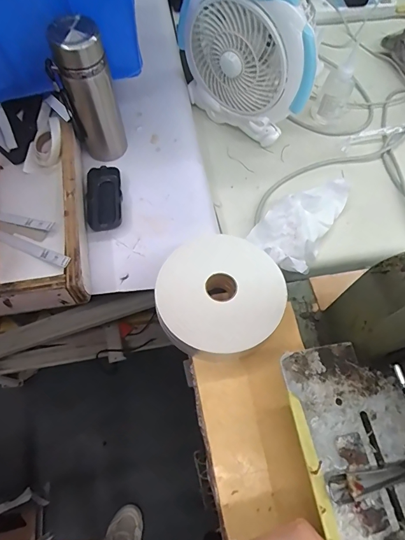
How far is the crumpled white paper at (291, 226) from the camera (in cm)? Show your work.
Opposite edges: (341, 177), (286, 270)
Actual size across the view: about 18.2 cm
Size in the image = sqrt((341 - 286)^2 + (270 - 177)^2) = 108 px
Focal length: about 370 px
Depth = focal length * actual size / size in the image = 370 * 18.2 / 108 = 62.4 cm
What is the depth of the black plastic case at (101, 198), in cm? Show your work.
Opposite edges: (103, 166), (103, 230)
Actual size across the view: about 10.1 cm
Size in the image = 230 - 166 = 64 px
Depth = focal length * actual size / size in the image = 370 * 10.1 / 64 = 58.4 cm
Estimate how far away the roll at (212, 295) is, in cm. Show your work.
Opposite edges: (154, 293), (287, 294)
Actual size across the view: about 17.8 cm
Size in the image = sqrt((287 - 154)^2 + (294 - 293)^2) = 133 px
Depth = focal length * actual size / size in the image = 370 * 17.8 / 133 = 49.5 cm
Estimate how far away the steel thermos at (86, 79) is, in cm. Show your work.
Opposite edges: (63, 15), (101, 161)
Actual size across the view: about 22.0 cm
Size in the image = sqrt((101 - 63)^2 + (161 - 15)^2) = 151 px
Depth = focal length * actual size / size in the image = 370 * 22.0 / 151 = 53.9 cm
